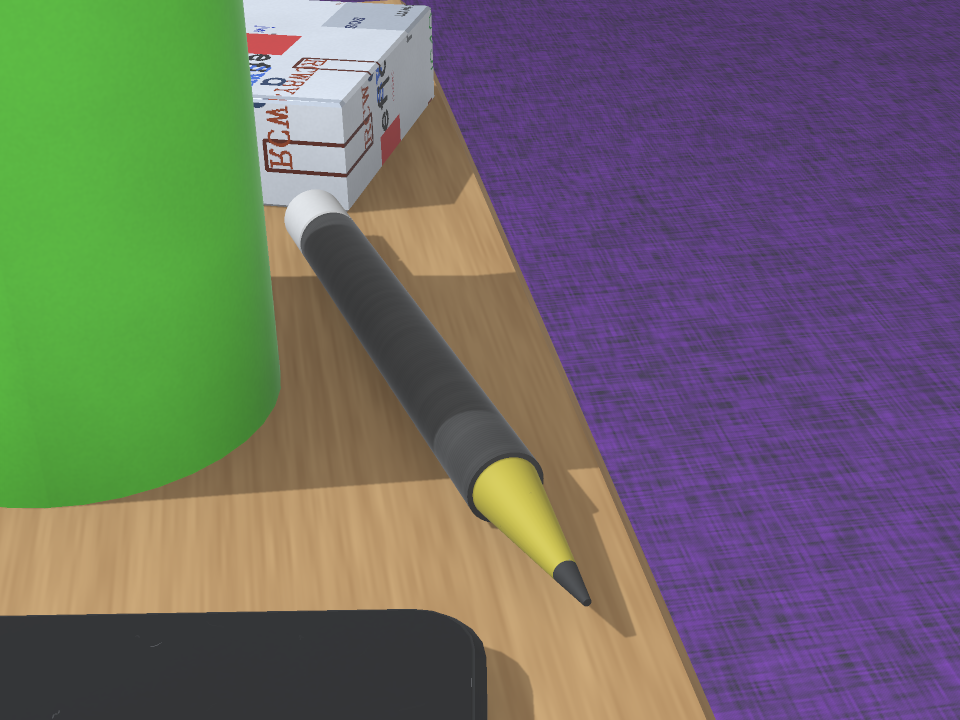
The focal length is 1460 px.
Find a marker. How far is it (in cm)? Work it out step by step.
Pixel: (434, 387)
Endpoints: (412, 420), (474, 379)
Size in the image = √((474 - 412)² + (420 - 379)²) = 74 px
True size ≈ 1.3 cm
Depth = focal length × true size / size in the image = 1460 × 1.3 / 74 = 25.6 cm
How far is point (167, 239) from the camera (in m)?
0.227
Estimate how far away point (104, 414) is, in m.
0.234
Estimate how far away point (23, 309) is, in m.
0.222
